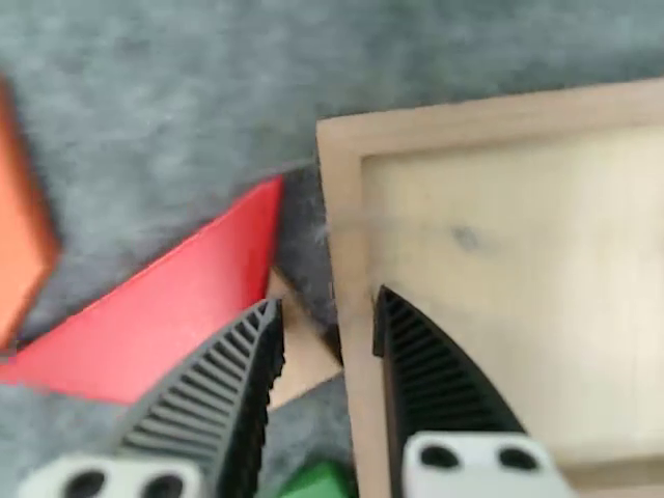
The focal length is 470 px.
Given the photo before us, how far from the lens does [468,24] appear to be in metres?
0.109

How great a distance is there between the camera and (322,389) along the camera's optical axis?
5.48 inches

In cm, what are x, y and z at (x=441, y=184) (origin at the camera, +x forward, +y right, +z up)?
(12.4, 2.9, 1.8)

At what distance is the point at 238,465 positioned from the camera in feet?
0.271

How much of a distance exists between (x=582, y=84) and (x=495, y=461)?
0.091m

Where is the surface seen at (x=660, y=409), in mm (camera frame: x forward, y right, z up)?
(143, 100, -48)

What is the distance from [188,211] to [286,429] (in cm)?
7.1

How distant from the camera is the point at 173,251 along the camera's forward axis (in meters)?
0.125

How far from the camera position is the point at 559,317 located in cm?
13.5

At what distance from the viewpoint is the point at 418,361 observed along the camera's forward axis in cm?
10.2

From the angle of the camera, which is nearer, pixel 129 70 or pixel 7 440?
pixel 129 70

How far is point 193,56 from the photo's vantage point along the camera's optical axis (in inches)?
4.36

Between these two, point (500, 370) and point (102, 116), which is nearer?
point (102, 116)

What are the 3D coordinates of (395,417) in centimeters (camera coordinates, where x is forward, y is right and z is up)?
(8.8, 1.2, -3.1)

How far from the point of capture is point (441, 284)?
5.23 inches

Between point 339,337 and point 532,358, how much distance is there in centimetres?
5.7

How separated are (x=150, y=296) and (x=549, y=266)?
0.110m

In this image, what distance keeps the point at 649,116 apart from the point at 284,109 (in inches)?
3.43

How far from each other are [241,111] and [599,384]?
12.8 centimetres

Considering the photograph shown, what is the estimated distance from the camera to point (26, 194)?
120 millimetres

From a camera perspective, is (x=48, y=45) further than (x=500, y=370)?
No
